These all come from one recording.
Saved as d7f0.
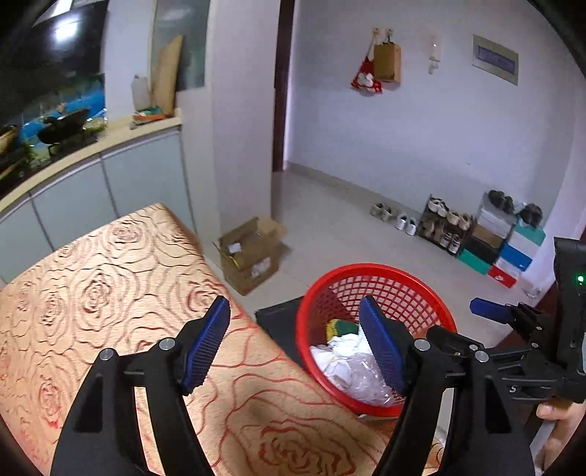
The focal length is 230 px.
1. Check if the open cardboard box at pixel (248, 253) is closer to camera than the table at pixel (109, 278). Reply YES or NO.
NO
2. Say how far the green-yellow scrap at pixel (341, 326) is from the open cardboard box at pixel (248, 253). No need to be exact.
roughly 0.71 m
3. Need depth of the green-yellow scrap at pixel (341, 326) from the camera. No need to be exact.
Roughly 0.32 m from the viewpoint.
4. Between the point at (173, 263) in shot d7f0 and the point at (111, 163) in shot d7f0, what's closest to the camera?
The closer one is the point at (173, 263) in shot d7f0.
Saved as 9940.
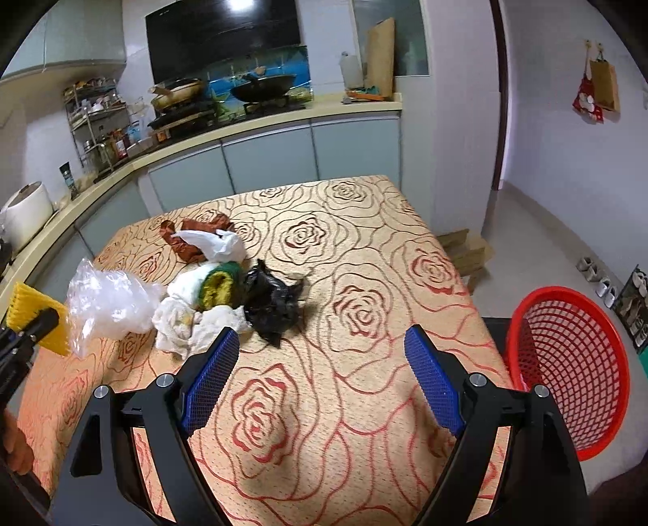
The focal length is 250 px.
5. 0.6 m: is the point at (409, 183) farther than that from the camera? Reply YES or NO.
YES
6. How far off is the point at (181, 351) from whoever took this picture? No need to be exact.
It's about 0.18 m away.
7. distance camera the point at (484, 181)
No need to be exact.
I'd say 0.82 m.
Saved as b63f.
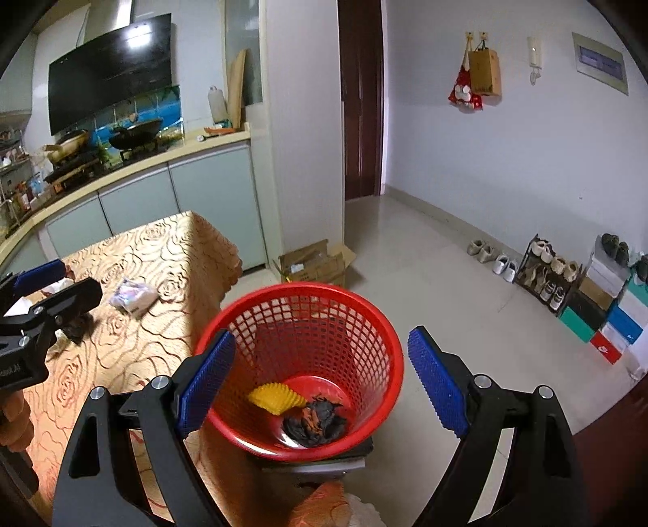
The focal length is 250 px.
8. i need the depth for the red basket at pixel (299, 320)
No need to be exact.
The camera is 0.32 m from the red basket at pixel (299, 320).
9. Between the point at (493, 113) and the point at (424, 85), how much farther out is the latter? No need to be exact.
The point at (424, 85) sits 0.34 m further back.
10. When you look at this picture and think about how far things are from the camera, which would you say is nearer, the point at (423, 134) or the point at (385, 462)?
Closer: the point at (385, 462)
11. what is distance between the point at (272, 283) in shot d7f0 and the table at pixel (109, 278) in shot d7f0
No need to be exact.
Straight line: 0.92 m.
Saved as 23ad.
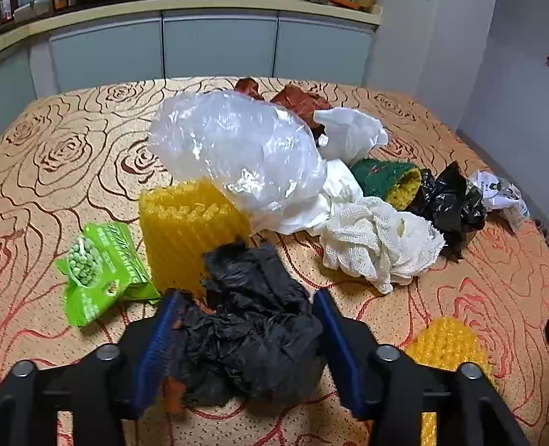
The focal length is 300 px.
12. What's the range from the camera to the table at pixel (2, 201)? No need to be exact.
0.18 m from the camera.
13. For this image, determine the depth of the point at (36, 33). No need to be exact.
0.54 m, roughly.
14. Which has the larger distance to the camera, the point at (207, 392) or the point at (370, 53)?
The point at (370, 53), I'd say.
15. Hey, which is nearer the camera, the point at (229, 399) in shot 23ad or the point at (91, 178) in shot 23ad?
The point at (229, 399) in shot 23ad, I think.
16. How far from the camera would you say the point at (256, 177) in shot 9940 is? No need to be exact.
Roughly 0.96 m.
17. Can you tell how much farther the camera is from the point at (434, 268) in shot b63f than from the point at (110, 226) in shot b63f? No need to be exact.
It's 0.56 m farther away.
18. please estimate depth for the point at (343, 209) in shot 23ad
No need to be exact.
Approximately 0.16 m.
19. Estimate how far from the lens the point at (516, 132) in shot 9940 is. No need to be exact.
Its depth is about 1.40 m.
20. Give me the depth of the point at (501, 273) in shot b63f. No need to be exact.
It's about 1.29 m away.
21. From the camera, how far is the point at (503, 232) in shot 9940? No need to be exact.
Maybe 1.33 m.
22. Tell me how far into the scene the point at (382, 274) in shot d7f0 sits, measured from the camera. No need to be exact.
The depth is 0.30 m.
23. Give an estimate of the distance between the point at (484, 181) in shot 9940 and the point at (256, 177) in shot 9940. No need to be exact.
Just about 0.94 m.
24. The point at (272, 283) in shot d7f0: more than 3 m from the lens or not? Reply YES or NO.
NO
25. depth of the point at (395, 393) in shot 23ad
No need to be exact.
Around 0.06 m.
